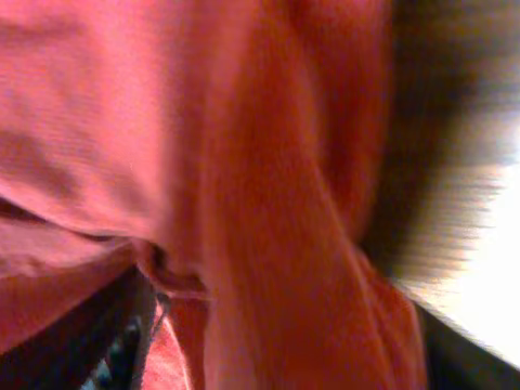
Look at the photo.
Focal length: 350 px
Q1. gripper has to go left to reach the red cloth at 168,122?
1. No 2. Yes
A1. 2. Yes

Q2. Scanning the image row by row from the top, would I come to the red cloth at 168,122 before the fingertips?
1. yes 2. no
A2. 1. yes

